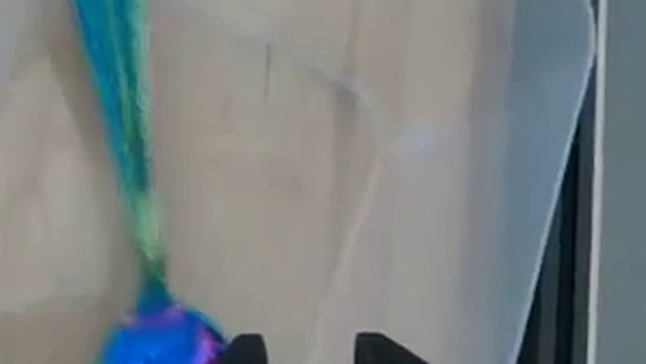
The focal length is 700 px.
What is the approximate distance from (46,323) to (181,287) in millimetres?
41

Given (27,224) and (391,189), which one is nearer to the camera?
(27,224)

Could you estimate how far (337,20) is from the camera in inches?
9.93

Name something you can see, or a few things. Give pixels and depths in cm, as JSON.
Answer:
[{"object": "teal-handled spoon", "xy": [154, 354], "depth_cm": 17.7}]

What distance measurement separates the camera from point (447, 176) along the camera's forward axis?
0.26 m

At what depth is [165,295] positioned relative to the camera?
8.07 inches

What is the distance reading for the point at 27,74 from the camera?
20.5 cm

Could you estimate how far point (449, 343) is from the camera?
241 millimetres

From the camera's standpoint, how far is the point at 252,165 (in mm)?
227

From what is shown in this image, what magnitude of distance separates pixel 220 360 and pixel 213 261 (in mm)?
126

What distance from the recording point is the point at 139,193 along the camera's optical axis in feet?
0.69

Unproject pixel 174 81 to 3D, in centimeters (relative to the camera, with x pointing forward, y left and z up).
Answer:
(22.3, 4.8, 3.2)

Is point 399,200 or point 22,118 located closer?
point 22,118

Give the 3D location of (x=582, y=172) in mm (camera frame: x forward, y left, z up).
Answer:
(273, -95, 3)

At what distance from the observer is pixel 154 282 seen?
0.20m

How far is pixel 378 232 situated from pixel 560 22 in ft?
0.38

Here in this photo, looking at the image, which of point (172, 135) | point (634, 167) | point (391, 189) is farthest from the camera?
point (634, 167)

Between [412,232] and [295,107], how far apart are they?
0.06 meters
